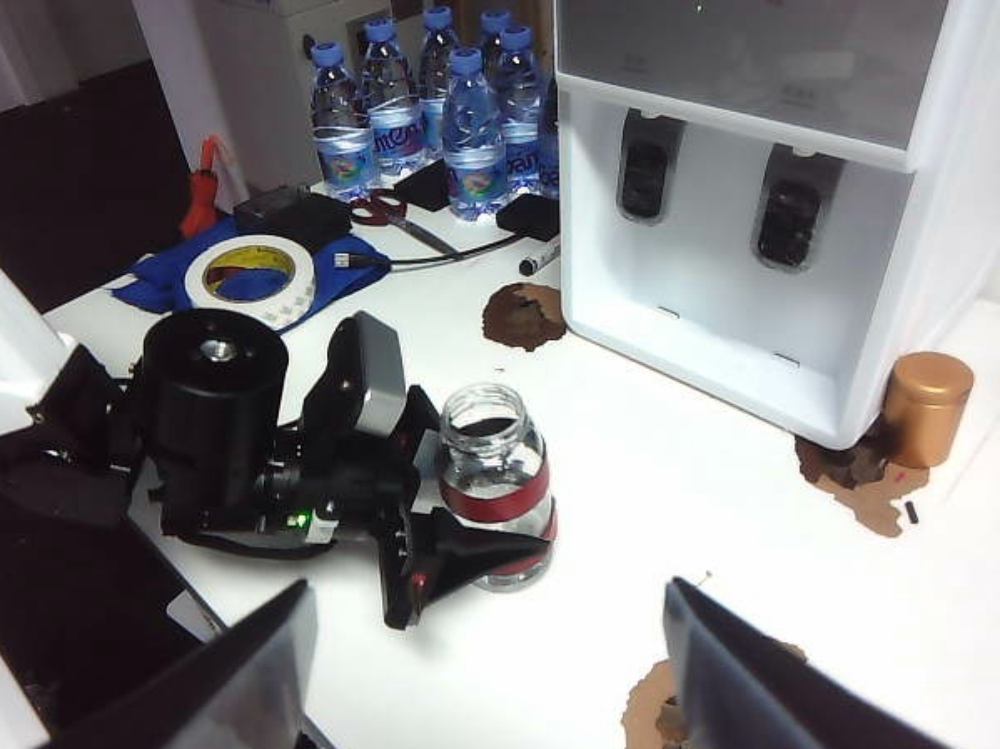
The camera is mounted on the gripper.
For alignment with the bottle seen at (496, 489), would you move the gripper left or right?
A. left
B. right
B
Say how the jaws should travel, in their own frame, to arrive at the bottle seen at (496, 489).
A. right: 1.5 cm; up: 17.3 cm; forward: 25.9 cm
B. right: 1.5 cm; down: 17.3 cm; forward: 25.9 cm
B
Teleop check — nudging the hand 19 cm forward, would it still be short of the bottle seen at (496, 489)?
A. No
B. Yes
B
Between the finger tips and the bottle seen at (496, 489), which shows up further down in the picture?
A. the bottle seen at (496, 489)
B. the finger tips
B
